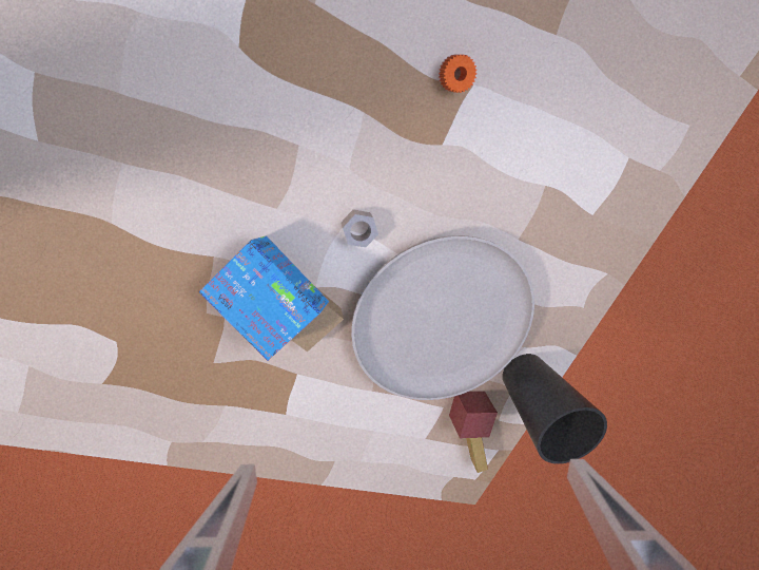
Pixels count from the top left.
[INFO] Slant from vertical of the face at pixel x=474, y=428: 90°
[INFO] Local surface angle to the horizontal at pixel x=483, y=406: 89°
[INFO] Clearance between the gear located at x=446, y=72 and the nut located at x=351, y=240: 4 inches
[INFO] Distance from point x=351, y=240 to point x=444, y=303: 4 inches
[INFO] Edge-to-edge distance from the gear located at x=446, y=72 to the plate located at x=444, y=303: 4 inches
